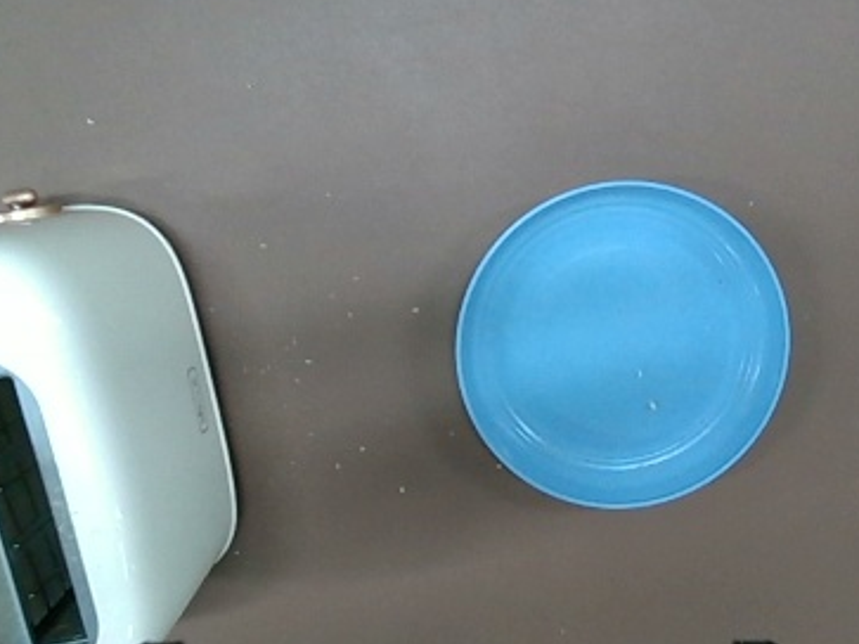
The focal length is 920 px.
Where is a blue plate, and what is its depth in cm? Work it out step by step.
Position in the image: (621, 337)
Edge pixels: (457, 345), (789, 345)
Apparent size = 789 − 457 = 332 px
Real size ≈ 19.9 cm
Distance = focal length × real size / apparent size = 920 × 19.9 / 332 = 55.1 cm
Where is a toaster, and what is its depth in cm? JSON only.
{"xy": [36, 332], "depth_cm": 38.7}
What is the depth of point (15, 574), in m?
0.41
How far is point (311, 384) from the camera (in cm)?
55.9
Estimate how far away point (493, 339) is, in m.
0.55
